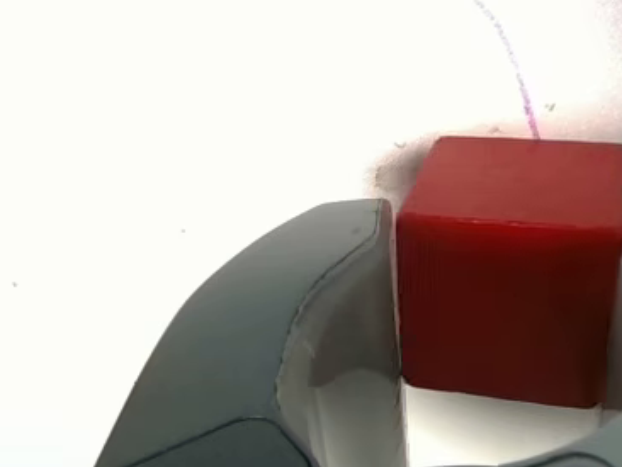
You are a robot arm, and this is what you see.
Prompt: How far does the spot at pixel (150, 308) lie from the point of view of this shot?
(A) 6.5 cm
(B) 11.7 cm
(C) 3.7 cm
(D) 20.8 cm
Response: D

Prompt: What depth would a depth sensor at the camera report for the spot at pixel (267, 306)?
(A) 9.2 cm
(B) 40.1 cm
(C) 19.3 cm
Response: A

Prompt: How distant is the spot at pixel (247, 68) from the spot at pixel (444, 214)?
(A) 12.2 cm
(B) 2.2 cm
(C) 3.9 cm
(D) 6.9 cm
Response: D

Prompt: From this vantage point, how far off is the spot at pixel (444, 214)?
(A) 11.1 cm
(B) 18.3 cm
Response: A

Prompt: For this image, determine the depth of the spot at pixel (534, 362).
(A) 50.1 cm
(B) 105.4 cm
(C) 11.3 cm
(D) 23.9 cm
Response: C

